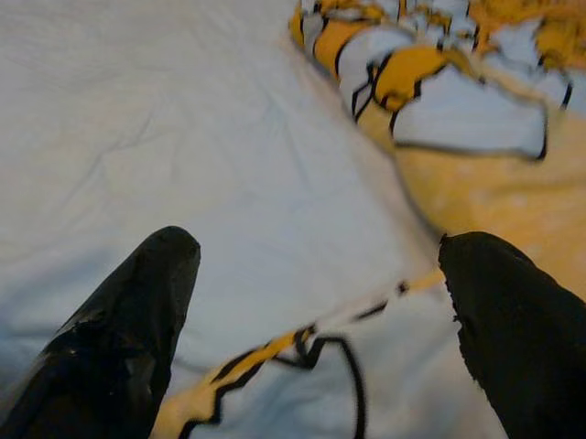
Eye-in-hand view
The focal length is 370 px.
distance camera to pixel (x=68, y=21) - 0.491 metres
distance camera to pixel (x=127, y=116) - 0.370 metres
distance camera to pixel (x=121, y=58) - 0.439 metres
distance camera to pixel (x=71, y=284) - 0.256 metres
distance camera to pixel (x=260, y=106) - 0.388 metres
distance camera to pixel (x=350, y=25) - 0.396 metres
